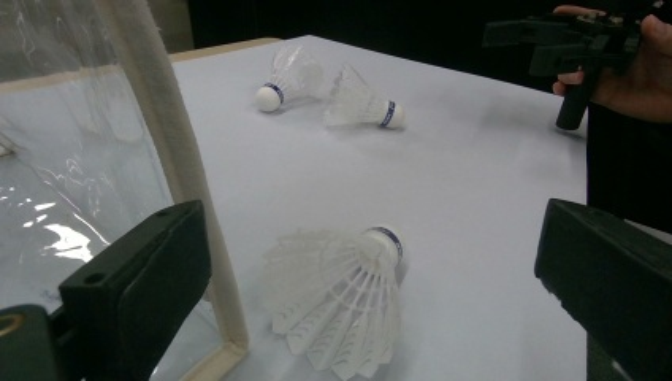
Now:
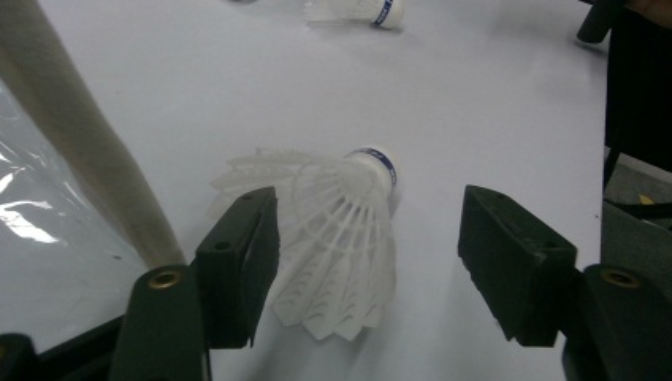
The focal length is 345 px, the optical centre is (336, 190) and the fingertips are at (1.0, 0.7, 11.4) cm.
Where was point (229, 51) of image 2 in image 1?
[264, 153]
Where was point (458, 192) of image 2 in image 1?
[460, 260]
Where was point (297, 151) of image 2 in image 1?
[325, 230]
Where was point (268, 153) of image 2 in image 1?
[304, 231]
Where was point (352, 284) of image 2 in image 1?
[370, 335]
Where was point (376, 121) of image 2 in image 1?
[385, 203]
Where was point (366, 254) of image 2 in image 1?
[380, 311]
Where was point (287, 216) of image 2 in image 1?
[316, 282]
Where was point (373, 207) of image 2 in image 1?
[384, 274]
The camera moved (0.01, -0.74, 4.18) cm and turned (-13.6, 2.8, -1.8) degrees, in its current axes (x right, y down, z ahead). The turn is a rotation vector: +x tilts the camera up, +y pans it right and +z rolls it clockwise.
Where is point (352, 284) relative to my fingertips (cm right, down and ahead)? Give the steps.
Same point in image 1: (370, 335)
Lens distortion: small
Corrected for the turn = (370, 335) rotated by (13.6, -2.8, 1.8) degrees = (348, 246)
Disparity in y = 246 - 284 = -38 px
Pixels from centre = 246 - 190 = 56 px
Depth = (focal length · move down - pixels from centre · move ahead) / disparity = (345 · (-0.74) - 56 · 4.18) / (-38) = (-255.3 - 234.08) / (-38) = -489.38 / (-38) = 12.9 cm
Right of the camera = (x - centre x) · depth / focal length = (352 - 336) · 12.9 / 345 = 0.6 cm
Down from the camera = (y - centre y) · depth / focal length = (284 - 190) · 12.9 / 345 = 3.5 cm
Offset = (right, down, depth) - fingertips = (0.6, 3.5, 12.9) - (1.0, 0.7, 11.4) = (-0.4, 2.8, 1.5) cm
Between the fingers? no
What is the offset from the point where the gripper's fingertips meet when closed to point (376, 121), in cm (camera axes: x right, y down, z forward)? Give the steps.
Same point in image 1: (385, 203)
Lens distortion: small
Corrected for the turn = (385, 203) rotated by (13.6, -2.8, 1.8) degrees = (369, 122)
Disparity in x = 369 - 376 = -7 px, too small to triangulate
Depth by eye ≈ 20.9 cm
Right of the camera = (x - centre x) · depth / focal length = (376 - 336) · 20.9 / 345 = 2.4 cm
Down from the camera = (y - centre y) · depth / focal length = (121 - 190) · 20.9 / 345 = -4.2 cm
Offset = (right, down, depth) - fingertips = (2.4, -4.2, 20.9) - (1.0, 0.7, 11.4) = (1.4, -4.9, 9.5) cm
Between the fingers? no
